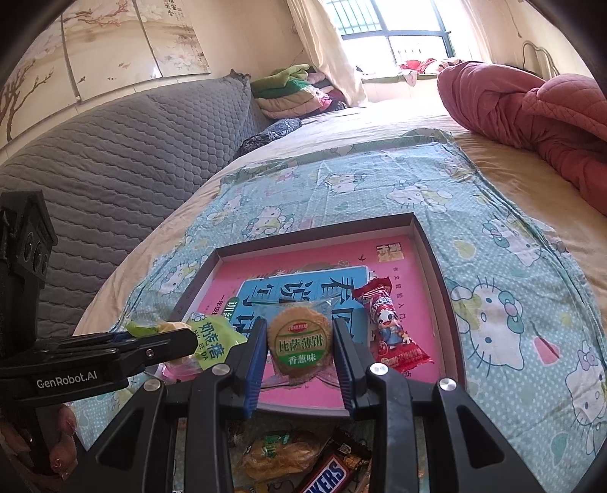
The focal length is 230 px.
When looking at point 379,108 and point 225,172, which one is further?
point 379,108

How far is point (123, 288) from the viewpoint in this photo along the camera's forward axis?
42.7 cm

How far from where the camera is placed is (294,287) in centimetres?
27.3

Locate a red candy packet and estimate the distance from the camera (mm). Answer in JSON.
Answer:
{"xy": [390, 325], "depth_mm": 150}

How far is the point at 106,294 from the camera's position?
43.3cm

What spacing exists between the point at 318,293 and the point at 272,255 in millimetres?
115

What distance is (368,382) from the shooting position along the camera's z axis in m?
0.07

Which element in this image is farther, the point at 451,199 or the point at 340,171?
the point at 340,171

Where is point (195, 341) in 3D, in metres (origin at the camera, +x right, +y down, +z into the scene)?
(-0.072, 0.052, 0.142)

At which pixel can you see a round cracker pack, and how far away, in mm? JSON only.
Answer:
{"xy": [299, 343], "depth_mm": 108}

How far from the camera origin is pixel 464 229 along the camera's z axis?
253 mm

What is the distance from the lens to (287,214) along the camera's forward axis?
430 millimetres

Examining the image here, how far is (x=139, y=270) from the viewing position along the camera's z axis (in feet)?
1.51

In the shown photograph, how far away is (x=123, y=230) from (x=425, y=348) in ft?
2.61

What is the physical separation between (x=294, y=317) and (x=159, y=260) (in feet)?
1.56

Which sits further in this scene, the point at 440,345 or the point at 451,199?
the point at 451,199

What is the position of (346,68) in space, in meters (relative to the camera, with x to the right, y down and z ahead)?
(0.471, -2.035, 1.721)

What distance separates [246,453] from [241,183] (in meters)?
0.69

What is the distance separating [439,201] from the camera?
314 millimetres
